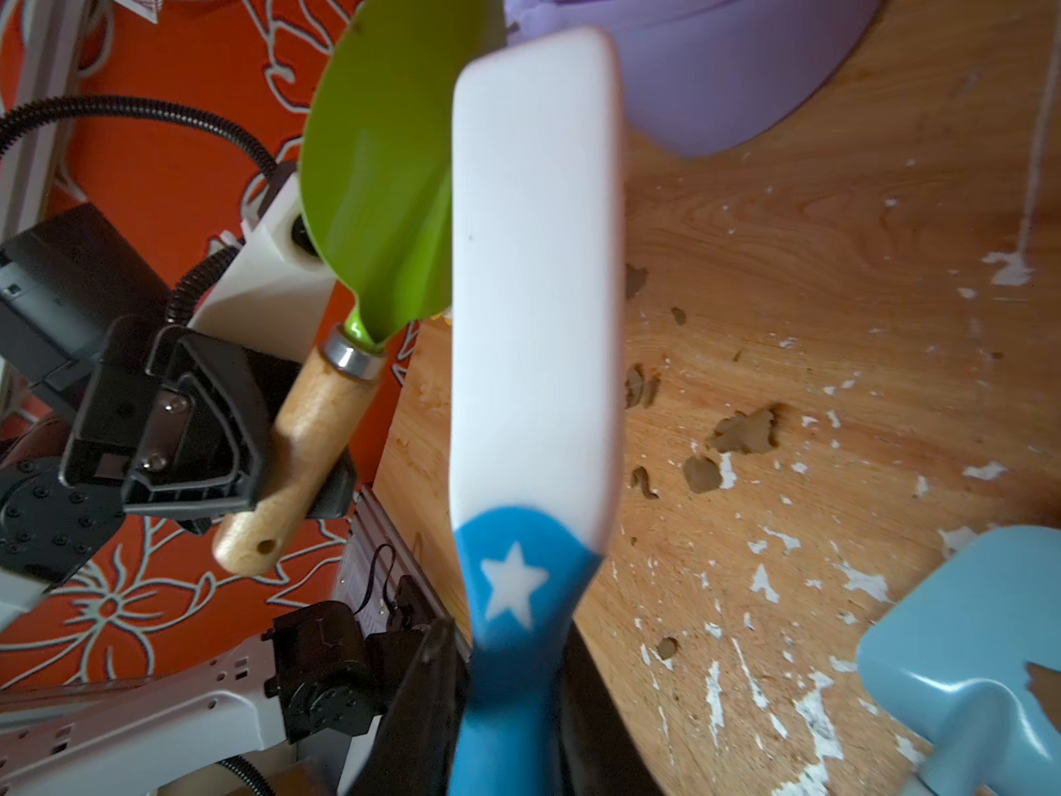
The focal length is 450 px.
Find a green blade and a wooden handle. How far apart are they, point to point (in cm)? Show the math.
Green blade: pixel (374, 167), depth: about 11.5 cm
Wooden handle: pixel (325, 404), depth: about 14.7 cm
Offset in the image plane: about 6.3 cm
Depth offset = 14.7 - 11.5 = 3.2 cm
Total distance = sqrt(offset in the image plane^2 + depth offset^2) = sqrt(6.3^2 + 3.2^2) = 7.1 cm
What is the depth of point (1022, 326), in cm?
17.6
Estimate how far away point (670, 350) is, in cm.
30.2
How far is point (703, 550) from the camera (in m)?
0.26
